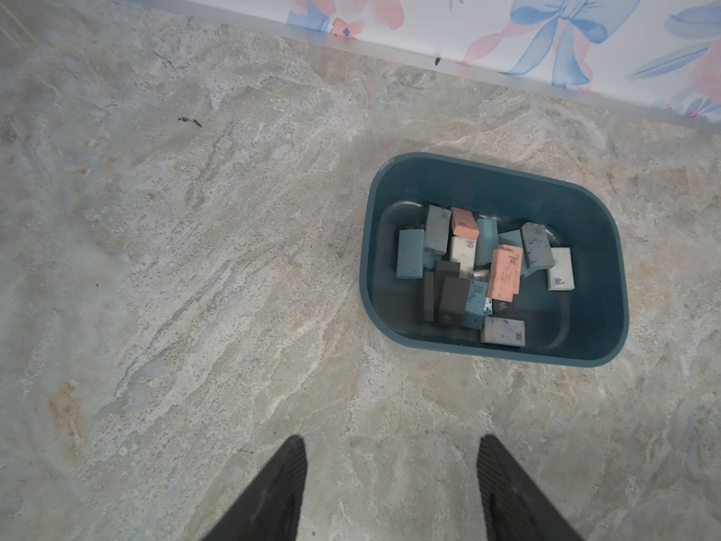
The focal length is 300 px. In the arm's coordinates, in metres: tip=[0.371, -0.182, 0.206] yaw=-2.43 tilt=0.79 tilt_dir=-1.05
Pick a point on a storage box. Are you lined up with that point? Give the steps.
Storage box: at (590, 225)
Spot straight below the gripper: (354, 400)
Offset right in the image ≈ 0.233 m
Offset up in the image ≈ 0.157 m
Image right, in the arm's axes = (cos(yaw), sin(yaw)) = (cos(-2.43), sin(-2.43)) = (-0.757, -0.653)
Image up, in the arm's axes = (-sin(yaw), cos(yaw)) = (0.653, -0.757)
Move = offset right * image right + offset up * image up = 0.233 * (-0.757, -0.653) + 0.157 * (0.653, -0.757) = (-0.074, -0.271) m
New position = tip + move = (0.371, -0.182) + (-0.074, -0.271) = (0.297, -0.453) m
Length of the move = sqrt((-0.074)^2 + (-0.271)^2) = 0.281 m
Lined up (within 0.02 m)? 0.281 >= 0.02, so no
